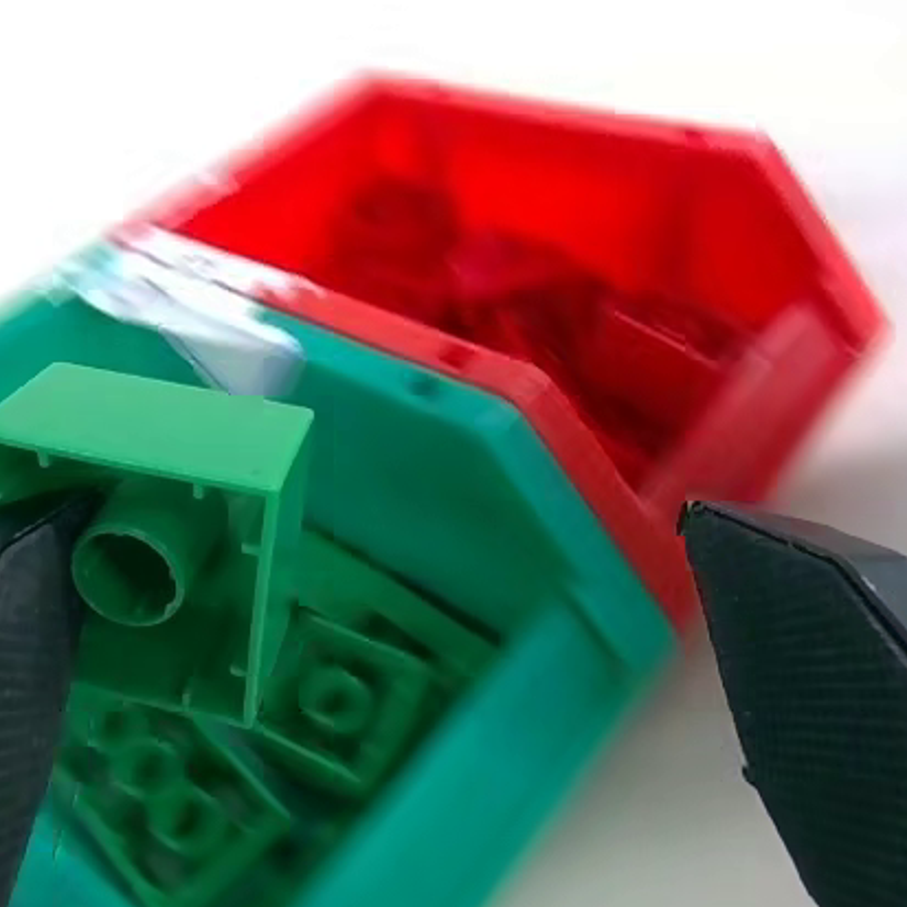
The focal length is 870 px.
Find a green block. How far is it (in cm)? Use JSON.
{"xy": [185, 554], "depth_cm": 9.2}
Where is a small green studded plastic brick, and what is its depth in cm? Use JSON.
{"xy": [165, 800], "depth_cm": 17.3}
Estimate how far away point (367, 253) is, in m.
0.276
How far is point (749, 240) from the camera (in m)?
0.233
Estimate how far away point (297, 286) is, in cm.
20.5
